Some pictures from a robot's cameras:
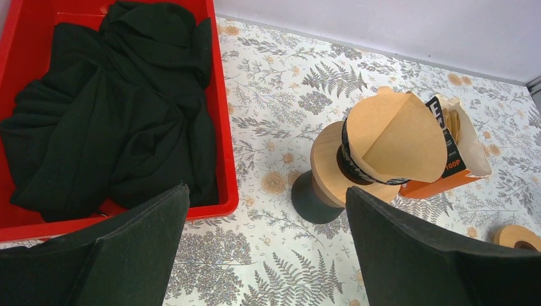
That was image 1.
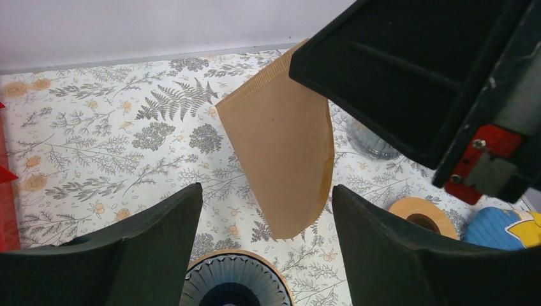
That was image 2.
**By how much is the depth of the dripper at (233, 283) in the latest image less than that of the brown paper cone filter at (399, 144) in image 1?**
63 millimeters

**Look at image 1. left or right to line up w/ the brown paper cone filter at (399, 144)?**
right

